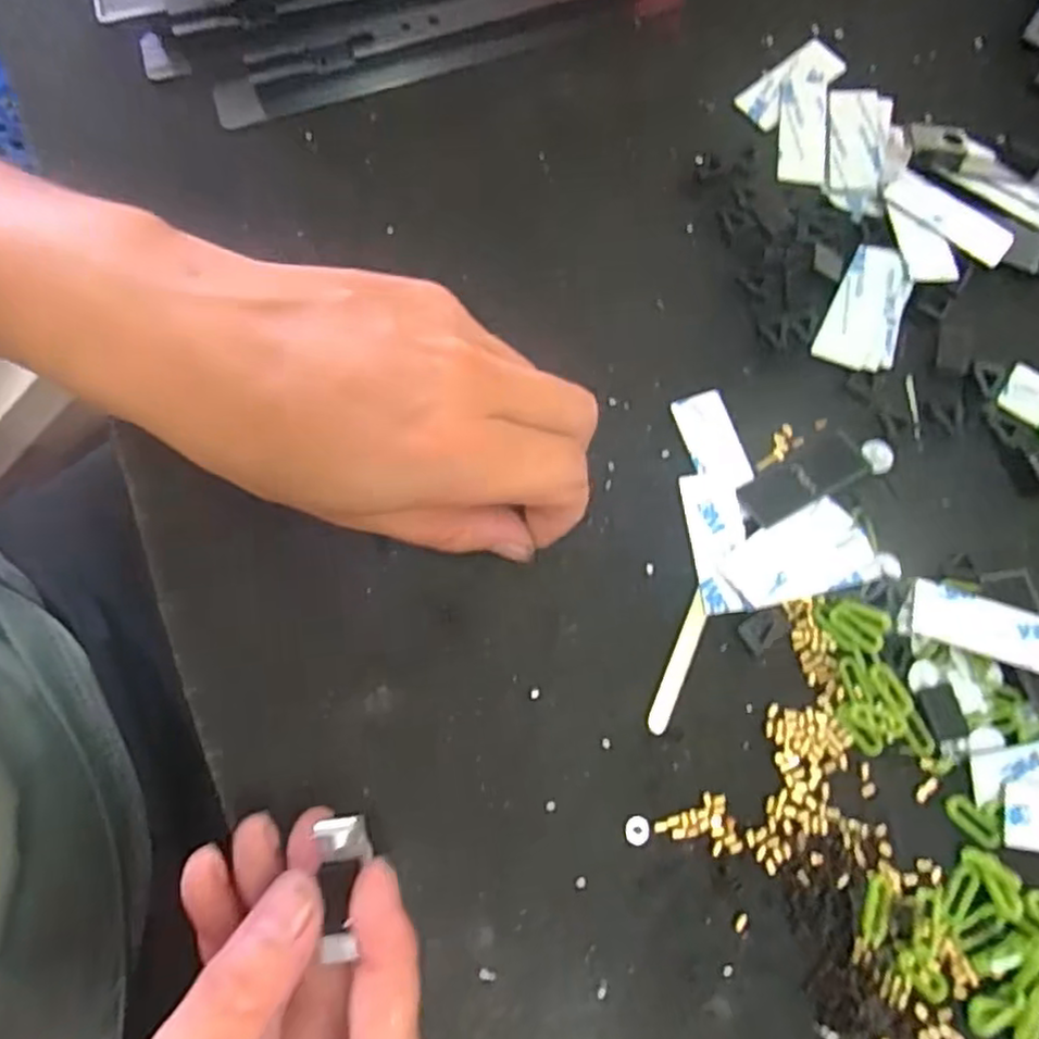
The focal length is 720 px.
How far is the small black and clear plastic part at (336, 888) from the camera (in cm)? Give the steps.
Edge pixels: (342, 816), (349, 963)
Real size ≈ 4.3 cm
Size in the image = √((349 − 342)² + (963 − 816)²) = 147 px
Depth = focal length × real size / size in the image = 720 × 4.3 / 147 = 21.1 cm
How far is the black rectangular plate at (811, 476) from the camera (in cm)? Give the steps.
Edge pixels: (740, 507), (859, 446)
Real size ≈ 5.0 cm
Size in the image = √((859 − 740)² + (507 − 446)²) = 134 px
Depth = focal length × real size / size in the image = 720 × 5.0 / 134 = 26.9 cm
